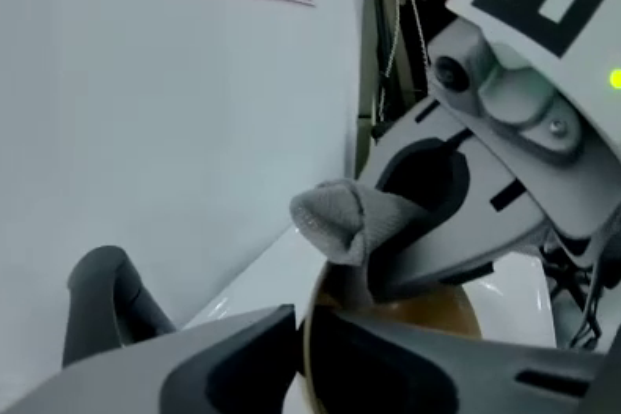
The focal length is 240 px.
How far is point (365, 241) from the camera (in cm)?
8.4
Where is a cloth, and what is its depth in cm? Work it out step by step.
Position in the image: (341, 218)
Endpoints: (322, 253), (375, 189)
Apparent span = sqrt((375 - 322)**2 + (253 - 189)**2) = 83 px
True span ~ 3.3 cm
Distance = focal length * true span / apparent span = 240 * 3.3 / 83 = 9.5 cm
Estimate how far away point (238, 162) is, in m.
0.312
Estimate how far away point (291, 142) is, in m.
0.391
